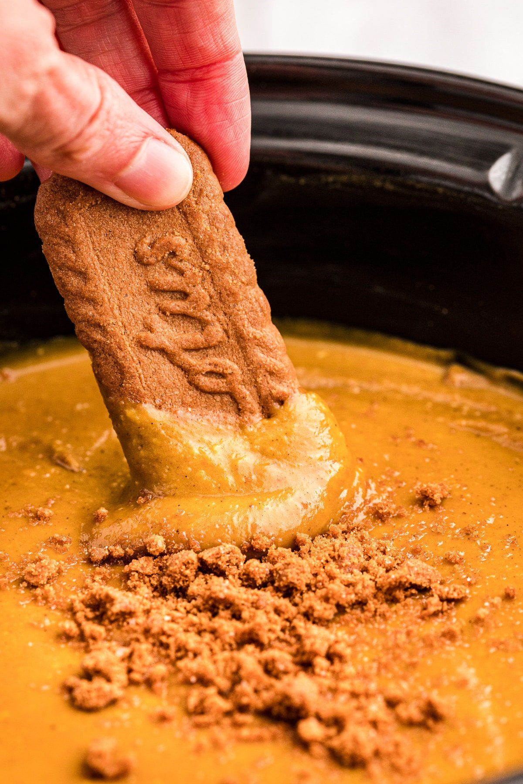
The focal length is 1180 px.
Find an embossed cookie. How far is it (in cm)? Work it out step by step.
Location: (166, 300)
Opposite edges: (53, 176), (269, 413)
Size in the image = sqrt((269 - 53)^2 + (413 - 176)^2) = 321 px
Actual size: about 5.2 cm
Distance from the camera = focal length * actual size / size in the image = 1180 * 5.2 / 321 = 19.1 cm
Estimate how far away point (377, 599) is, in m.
0.18
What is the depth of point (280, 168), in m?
0.23
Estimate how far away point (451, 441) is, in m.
0.22
